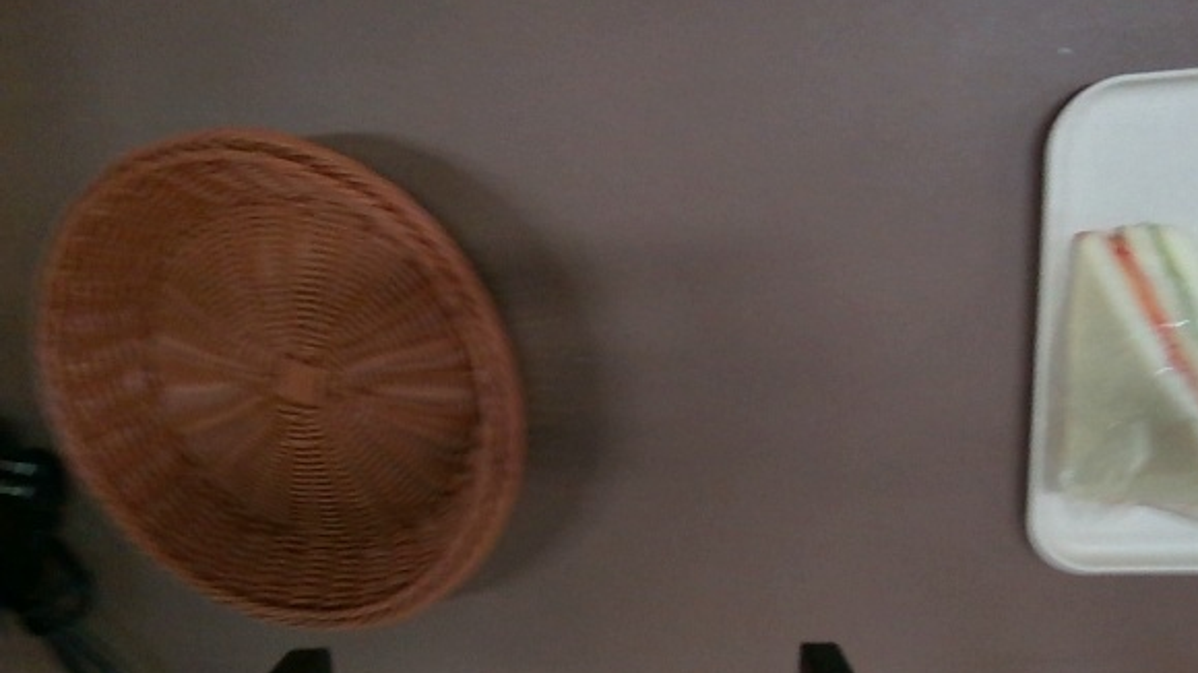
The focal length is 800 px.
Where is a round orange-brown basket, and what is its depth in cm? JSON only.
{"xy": [277, 360], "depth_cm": 48.2}
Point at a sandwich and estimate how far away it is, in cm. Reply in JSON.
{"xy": [1168, 428], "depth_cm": 42.7}
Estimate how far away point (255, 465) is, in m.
0.507
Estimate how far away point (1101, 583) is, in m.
0.464
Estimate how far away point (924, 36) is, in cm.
39.2
